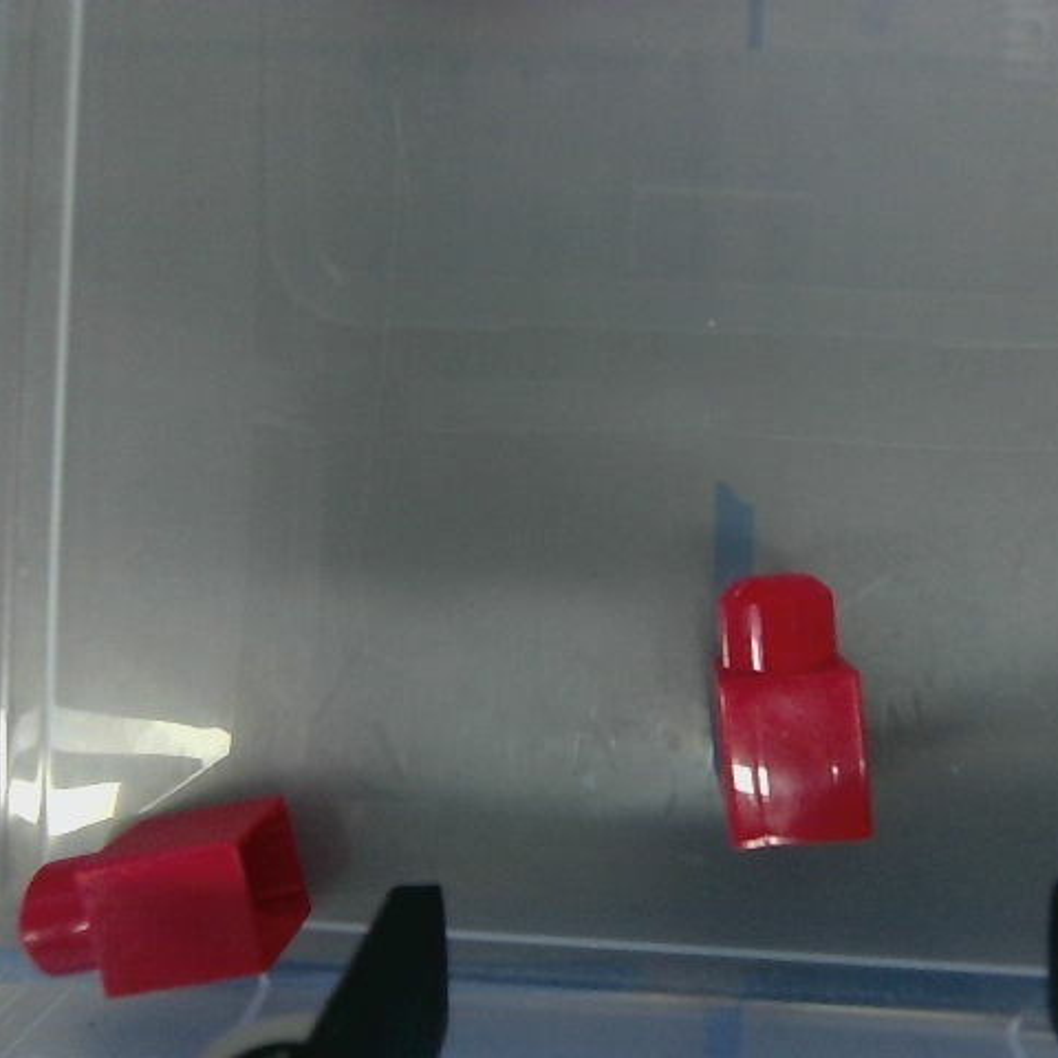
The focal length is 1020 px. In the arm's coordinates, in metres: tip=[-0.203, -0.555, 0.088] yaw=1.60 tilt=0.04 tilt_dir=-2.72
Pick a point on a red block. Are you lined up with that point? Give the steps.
Red block: pixel (195, 898)
Where the gripper would land: (735, 778)
Gap right in the image ≈ -0.119 m
Gap up in the image ≈ -0.026 m
Image right, in the arm's axes = (cos(yaw), sin(yaw)) = (cos(1.60), sin(1.60)) = (-0.029, 1.000)
Image up, in the arm's axes = (-sin(yaw), cos(yaw)) = (-1.000, -0.029)
Move = gap right × image right + gap up × image up = -0.119 × (-0.029, 1.000) + (-0.026) × (-1.000, -0.029) = (0.029, -0.118) m
Target = tip + move = (-0.203, -0.555) + (0.029, -0.118) = (-0.174, -0.673) m
Length of the move = √(0.029² + (-0.118)²) = 0.122 m
Lined up (within 0.02 m)? 0.122 ≥ 0.02, so no
